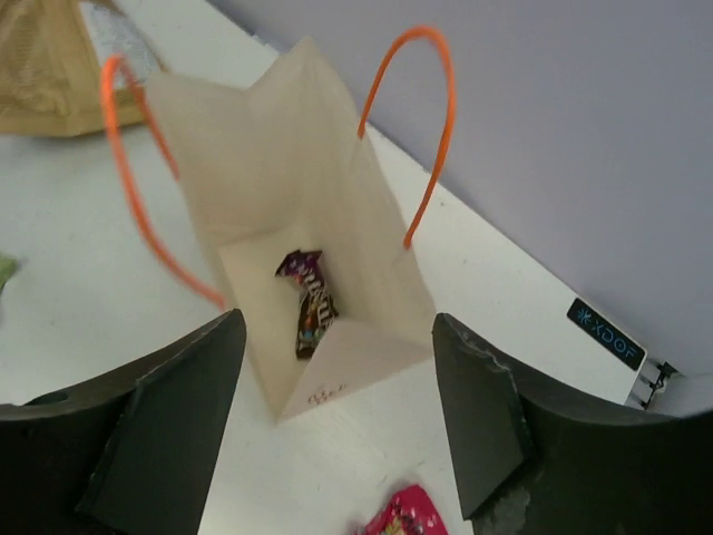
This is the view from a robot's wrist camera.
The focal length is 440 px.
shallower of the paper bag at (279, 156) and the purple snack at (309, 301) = The paper bag.
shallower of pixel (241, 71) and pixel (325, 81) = Pixel (325, 81).
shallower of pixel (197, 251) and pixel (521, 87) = Pixel (521, 87).
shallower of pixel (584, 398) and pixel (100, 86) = Pixel (584, 398).
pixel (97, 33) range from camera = 0.462m.
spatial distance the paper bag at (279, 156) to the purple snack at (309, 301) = 0.168m.
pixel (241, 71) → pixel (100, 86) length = 0.179m.
